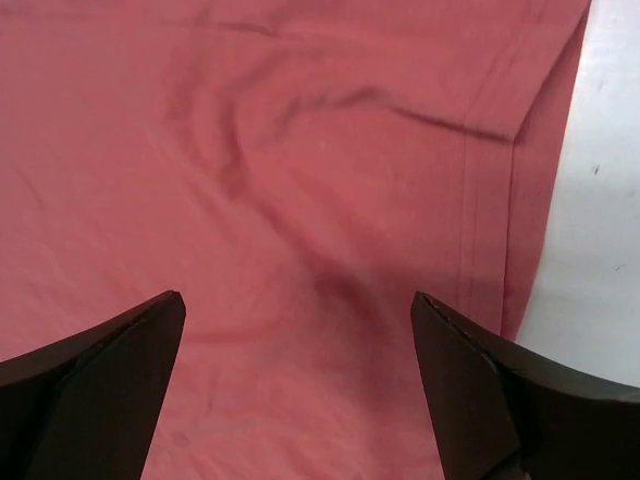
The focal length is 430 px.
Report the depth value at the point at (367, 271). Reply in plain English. Looks like 22.2 cm.
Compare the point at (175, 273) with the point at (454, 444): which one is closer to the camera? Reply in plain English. I'd say the point at (454, 444).
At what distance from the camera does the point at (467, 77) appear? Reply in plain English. The depth is 18.5 cm.
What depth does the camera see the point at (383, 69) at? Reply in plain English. Approximately 19.7 cm.
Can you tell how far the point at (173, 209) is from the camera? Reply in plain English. Its depth is about 25.7 cm.
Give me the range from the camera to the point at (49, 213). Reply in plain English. I'd say 29.5 cm.
